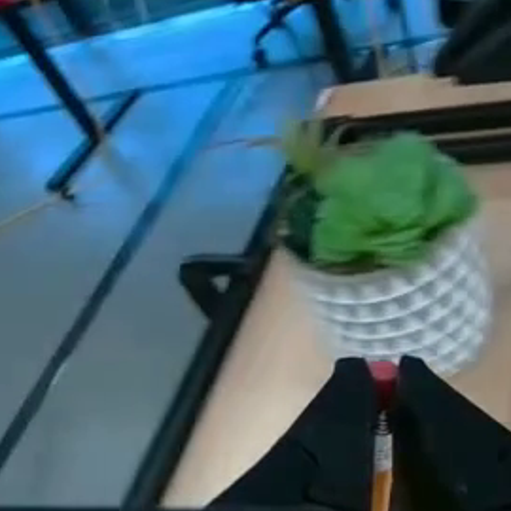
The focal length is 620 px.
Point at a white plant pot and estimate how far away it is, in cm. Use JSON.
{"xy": [415, 309], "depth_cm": 37.3}
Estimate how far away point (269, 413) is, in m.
0.47
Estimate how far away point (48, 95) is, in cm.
325.5
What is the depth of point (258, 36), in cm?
267.7
